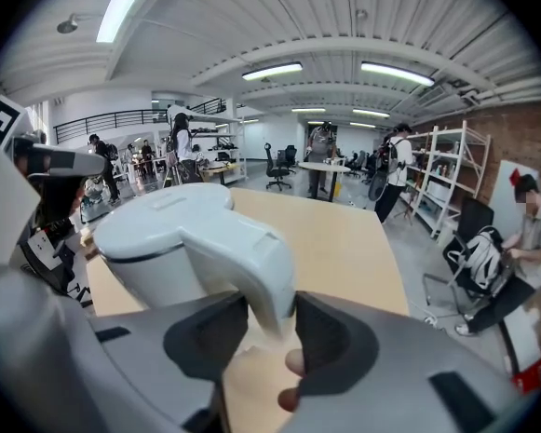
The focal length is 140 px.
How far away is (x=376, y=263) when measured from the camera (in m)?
0.375

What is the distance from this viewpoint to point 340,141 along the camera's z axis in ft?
17.933

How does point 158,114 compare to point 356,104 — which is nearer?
point 356,104

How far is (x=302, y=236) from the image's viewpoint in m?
0.516

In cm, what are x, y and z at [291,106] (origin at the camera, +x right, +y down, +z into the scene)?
(84.2, -437.1, 476.6)

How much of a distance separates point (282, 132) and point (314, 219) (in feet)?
20.549

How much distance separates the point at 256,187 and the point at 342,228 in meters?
3.375

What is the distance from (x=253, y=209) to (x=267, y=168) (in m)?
2.990

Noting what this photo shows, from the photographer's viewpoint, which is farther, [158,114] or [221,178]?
[158,114]

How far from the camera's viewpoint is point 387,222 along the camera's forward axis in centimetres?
214.8

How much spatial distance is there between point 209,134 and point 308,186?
2878mm

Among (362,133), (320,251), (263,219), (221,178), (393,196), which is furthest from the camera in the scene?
(362,133)

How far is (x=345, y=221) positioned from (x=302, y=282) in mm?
412

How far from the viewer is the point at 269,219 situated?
63.8cm

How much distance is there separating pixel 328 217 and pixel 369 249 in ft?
0.816

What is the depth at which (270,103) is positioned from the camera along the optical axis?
463.6 centimetres

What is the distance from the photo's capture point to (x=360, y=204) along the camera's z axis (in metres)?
2.786

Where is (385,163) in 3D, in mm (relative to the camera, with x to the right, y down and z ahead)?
(1683, -795, 1671)

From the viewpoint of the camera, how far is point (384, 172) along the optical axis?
1730mm

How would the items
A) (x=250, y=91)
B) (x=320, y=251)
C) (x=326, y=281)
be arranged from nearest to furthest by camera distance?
(x=326, y=281) < (x=320, y=251) < (x=250, y=91)

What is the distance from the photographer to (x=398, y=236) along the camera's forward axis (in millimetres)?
1762

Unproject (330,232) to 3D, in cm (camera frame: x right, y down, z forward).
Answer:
(24.0, 6.3, 53.8)

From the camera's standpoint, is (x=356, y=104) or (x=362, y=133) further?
(x=362, y=133)
